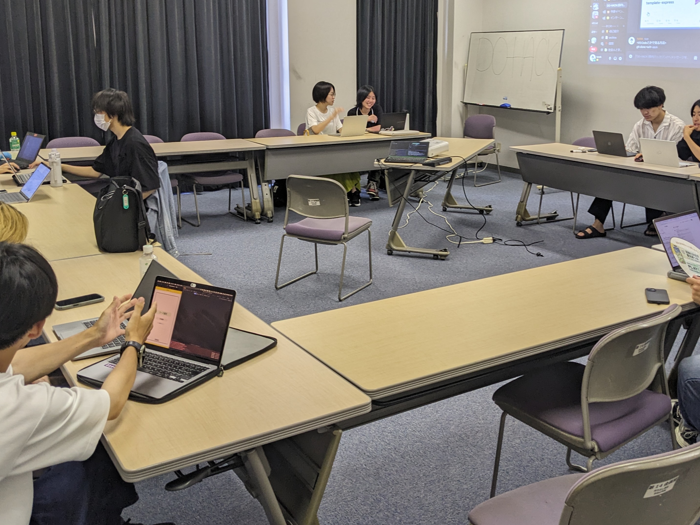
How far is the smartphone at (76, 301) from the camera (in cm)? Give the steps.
Opposite edges: (54, 306), (103, 297)
Physical span parallel to the image plane ≈ 17.5 cm
Apparent span = √((103 - 54)² + (306 - 297)²) = 50 px
Focal length ≈ 770 px
Depth = focal length · physical span / apparent span = 770 · 17.5 / 50 = 269.5 cm
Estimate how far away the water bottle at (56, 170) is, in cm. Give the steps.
Opposite edges: (54, 149), (57, 187)
Physical span parallel to the image plane ≈ 23.9 cm
Apparent span = √((57 - 54)² + (187 - 149)²) = 38 px
Depth = focal length · physical span / apparent span = 770 · 23.9 / 38 = 484.3 cm
